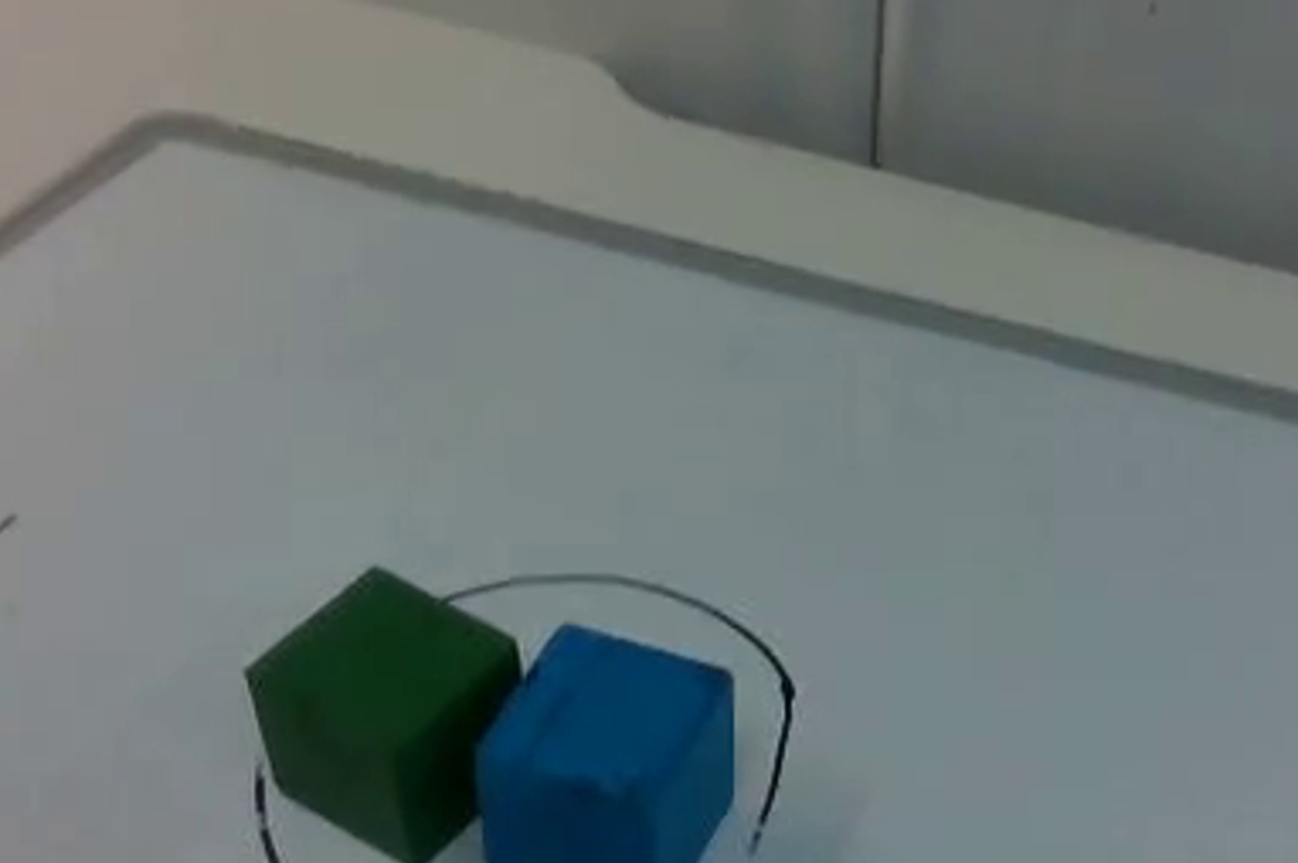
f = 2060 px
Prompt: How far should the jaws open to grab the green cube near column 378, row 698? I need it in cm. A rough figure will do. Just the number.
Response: 6

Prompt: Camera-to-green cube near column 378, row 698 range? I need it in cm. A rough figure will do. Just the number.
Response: 51

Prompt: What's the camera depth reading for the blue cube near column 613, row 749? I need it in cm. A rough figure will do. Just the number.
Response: 50

